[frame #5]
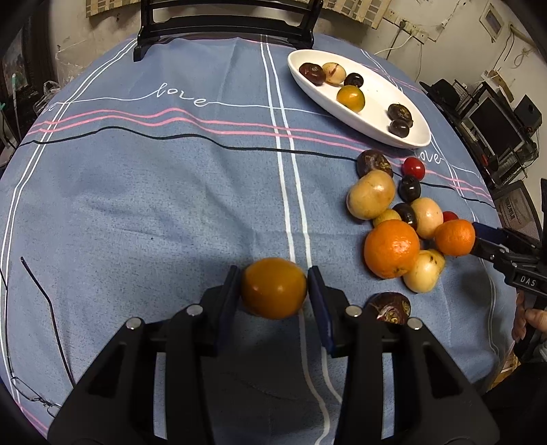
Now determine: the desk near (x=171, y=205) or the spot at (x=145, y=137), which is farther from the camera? The spot at (x=145, y=137)
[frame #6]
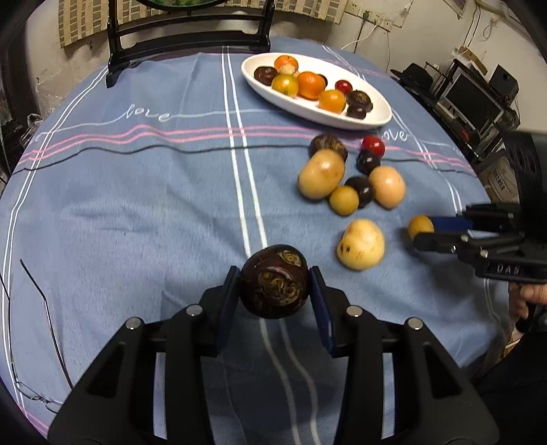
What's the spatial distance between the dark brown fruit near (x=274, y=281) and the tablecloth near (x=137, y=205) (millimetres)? Approx. 125 mm
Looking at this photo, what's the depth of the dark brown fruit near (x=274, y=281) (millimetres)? Approx. 104 mm
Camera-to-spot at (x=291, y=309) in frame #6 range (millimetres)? Approx. 104 mm
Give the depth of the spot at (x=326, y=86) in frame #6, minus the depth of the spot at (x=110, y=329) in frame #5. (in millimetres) 216 mm
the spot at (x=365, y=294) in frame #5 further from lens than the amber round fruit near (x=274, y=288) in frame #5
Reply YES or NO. YES
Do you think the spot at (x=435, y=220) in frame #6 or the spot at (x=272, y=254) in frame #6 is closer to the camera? The spot at (x=272, y=254) in frame #6
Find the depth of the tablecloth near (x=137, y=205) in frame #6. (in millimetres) Approx. 144 mm
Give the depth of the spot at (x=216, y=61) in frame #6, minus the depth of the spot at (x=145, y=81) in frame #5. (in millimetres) 130 mm
